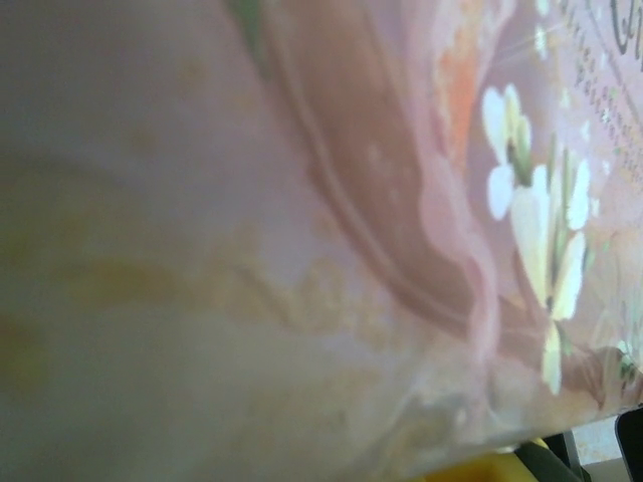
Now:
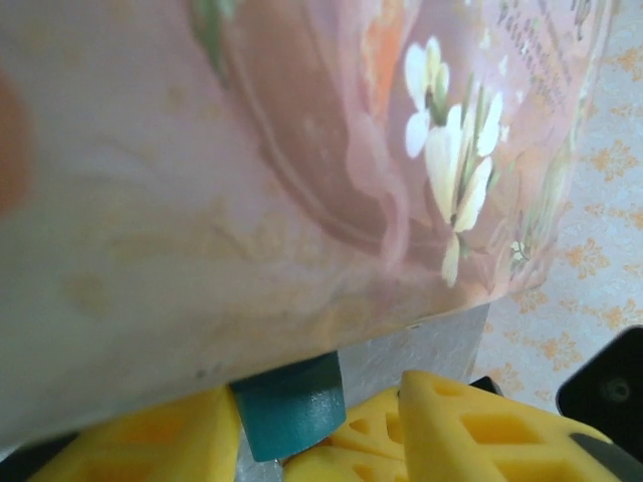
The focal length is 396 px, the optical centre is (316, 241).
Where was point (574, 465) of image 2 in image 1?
moved
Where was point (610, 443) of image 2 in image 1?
on the gripper
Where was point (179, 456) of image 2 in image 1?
on the gripper
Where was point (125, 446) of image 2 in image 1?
on the gripper
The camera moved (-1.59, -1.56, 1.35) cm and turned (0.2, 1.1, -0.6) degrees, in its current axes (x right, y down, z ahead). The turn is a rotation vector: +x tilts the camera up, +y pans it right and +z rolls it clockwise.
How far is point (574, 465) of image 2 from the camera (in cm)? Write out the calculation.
Match in image 1: it moved, so can't triangulate
Depth by eye ≈ 5.6 cm
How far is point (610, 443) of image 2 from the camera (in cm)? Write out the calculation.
Match in image 1: it moves with the camera, so can't triangulate
Depth by eye ≈ 6.1 cm
